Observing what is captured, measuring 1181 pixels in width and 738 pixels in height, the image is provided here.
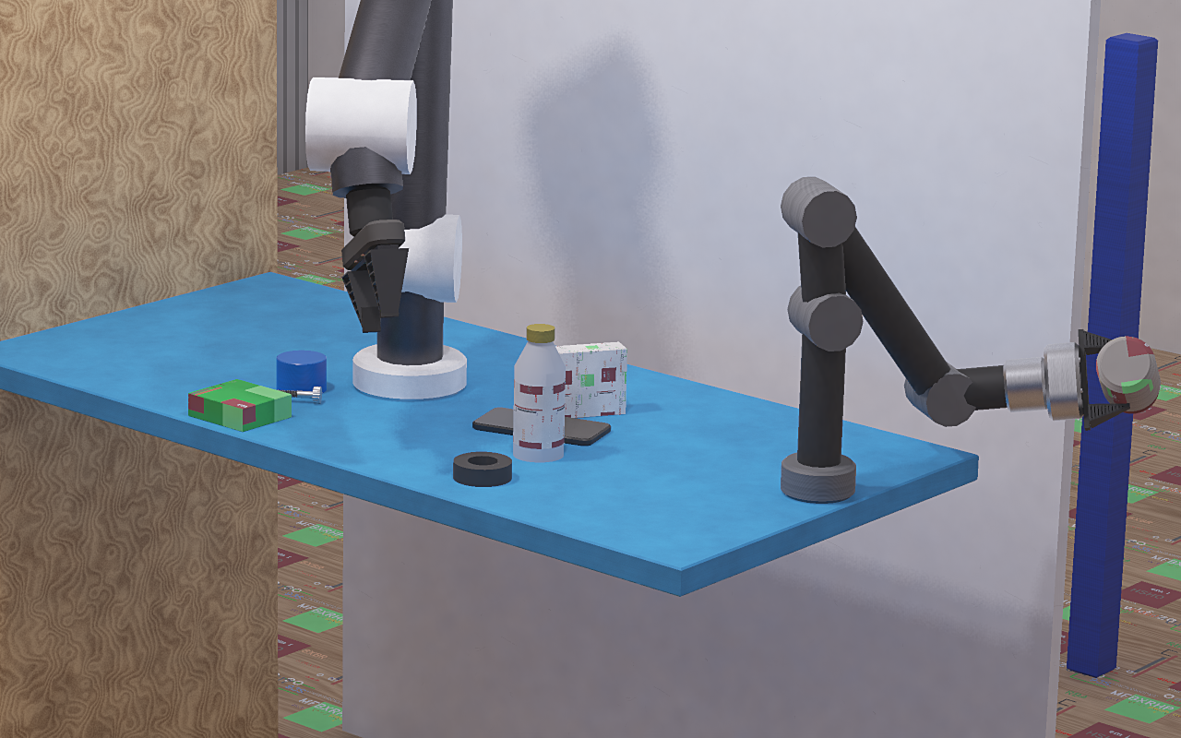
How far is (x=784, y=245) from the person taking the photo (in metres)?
4.278

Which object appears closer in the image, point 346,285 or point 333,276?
point 346,285

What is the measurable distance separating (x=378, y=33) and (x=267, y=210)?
726mm

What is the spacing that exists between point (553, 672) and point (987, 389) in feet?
3.154

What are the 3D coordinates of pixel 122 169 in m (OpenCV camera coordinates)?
(-0.558, -0.238, 4.394)

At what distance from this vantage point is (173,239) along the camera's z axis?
4.484 meters

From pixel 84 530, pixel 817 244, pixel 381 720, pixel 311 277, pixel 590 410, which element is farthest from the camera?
pixel 311 277

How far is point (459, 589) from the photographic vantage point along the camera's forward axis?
15.553 ft

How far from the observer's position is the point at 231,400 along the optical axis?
4.001 m

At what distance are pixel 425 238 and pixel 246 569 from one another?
0.786m

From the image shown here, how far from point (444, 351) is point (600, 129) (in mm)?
408

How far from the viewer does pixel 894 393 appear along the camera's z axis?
4.217 m

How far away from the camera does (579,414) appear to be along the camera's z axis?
4059 millimetres

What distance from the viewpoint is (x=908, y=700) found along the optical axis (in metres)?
4.295

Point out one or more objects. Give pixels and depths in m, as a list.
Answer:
- cylinder (301,371): 4.104 m
- bottle (539,398): 3.885 m

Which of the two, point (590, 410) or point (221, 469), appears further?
point (221, 469)

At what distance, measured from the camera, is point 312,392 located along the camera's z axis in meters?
4.086

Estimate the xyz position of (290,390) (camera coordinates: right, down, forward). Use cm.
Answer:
(-33.5, 2.4, 411.3)
